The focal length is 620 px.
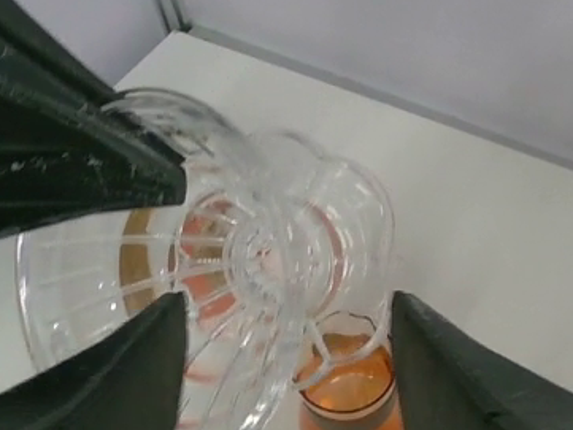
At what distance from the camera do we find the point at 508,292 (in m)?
0.56

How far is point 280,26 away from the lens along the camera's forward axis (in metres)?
0.77

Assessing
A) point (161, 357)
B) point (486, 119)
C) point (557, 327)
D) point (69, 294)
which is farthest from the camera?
point (486, 119)

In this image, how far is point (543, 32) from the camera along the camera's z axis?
55.5 centimetres

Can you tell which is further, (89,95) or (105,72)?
(105,72)

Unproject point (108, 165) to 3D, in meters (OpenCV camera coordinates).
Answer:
(-0.051, -0.014, 0.178)

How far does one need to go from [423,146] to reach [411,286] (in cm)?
17.3

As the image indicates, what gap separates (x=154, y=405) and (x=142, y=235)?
0.351 feet

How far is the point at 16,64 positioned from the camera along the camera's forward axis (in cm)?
15.2

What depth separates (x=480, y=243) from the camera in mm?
589

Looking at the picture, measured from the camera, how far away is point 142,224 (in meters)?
0.21

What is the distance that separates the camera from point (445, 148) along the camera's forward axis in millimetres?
665

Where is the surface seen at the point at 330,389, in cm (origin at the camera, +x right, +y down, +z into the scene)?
(3.0, 11.9, 41.8)

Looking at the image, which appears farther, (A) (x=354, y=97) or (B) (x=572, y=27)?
(A) (x=354, y=97)

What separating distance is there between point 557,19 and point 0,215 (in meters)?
0.51

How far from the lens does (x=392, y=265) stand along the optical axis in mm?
589

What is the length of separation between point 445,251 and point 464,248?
0.02m

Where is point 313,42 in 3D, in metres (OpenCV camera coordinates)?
(0.033, -0.208, 0.755)

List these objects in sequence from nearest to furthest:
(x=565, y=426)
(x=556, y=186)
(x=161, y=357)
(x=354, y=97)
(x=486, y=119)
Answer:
1. (x=565, y=426)
2. (x=161, y=357)
3. (x=556, y=186)
4. (x=486, y=119)
5. (x=354, y=97)

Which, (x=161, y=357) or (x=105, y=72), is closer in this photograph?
(x=161, y=357)

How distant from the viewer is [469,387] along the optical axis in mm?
88

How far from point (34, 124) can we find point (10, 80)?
17mm

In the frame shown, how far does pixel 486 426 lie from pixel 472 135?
62.8 cm
